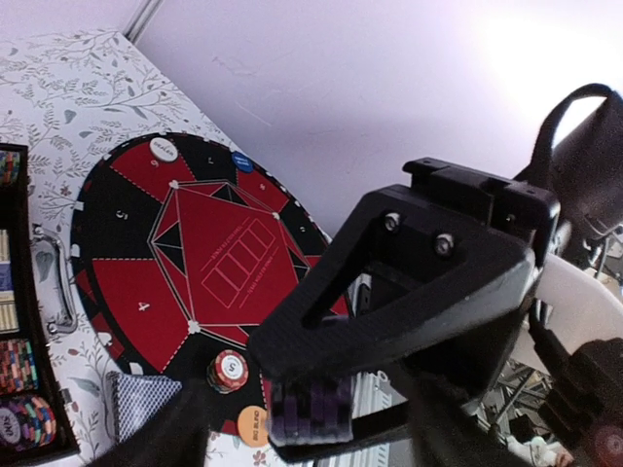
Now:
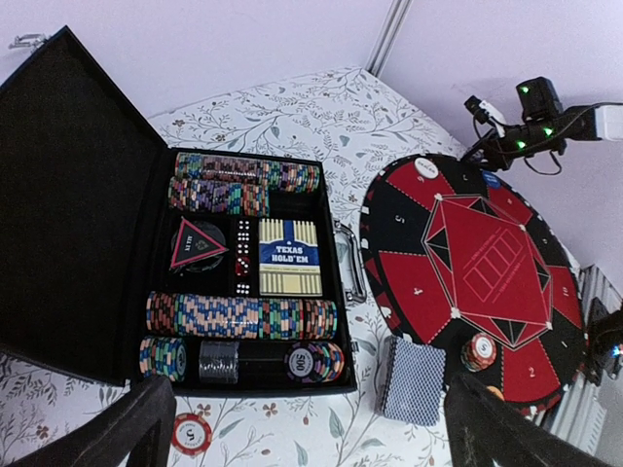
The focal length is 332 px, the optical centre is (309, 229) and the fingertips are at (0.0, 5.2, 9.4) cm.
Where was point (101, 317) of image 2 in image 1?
out of view
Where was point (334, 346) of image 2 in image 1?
[39, 401]
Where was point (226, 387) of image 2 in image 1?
out of view
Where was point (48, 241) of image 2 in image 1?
out of view
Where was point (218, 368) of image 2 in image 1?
out of view
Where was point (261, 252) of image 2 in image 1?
out of view
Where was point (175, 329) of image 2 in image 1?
out of view
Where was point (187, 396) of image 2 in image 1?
out of view
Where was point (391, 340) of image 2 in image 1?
[112, 378]
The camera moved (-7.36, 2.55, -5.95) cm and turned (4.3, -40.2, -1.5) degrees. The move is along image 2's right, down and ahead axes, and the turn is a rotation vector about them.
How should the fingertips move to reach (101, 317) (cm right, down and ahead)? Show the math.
Same point in image 1: out of view, so can't triangulate
Estimated depth ~ 23.7 cm
Right of the camera ~ -17.6 cm
Down from the camera ~ 7.5 cm
From the fingertips = (right, down, depth) - fingertips = (-17.6, 7.5, 23.7) - (0.0, 5.2, 9.4) = (-17.6, 2.3, 14.3) cm
Between the fingers? no
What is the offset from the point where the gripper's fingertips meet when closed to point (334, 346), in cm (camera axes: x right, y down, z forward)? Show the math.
Same point in image 1: (39, 401)
Lens distortion: too large to triangulate
Estimated depth ~ 29.8 cm
Right of the camera ~ 2.4 cm
Down from the camera ~ 11.0 cm
From the fingertips = (right, down, depth) - fingertips = (2.4, 11.0, 29.8) - (0.0, 5.2, 9.4) = (2.4, 5.8, 20.4) cm
Between the fingers? no
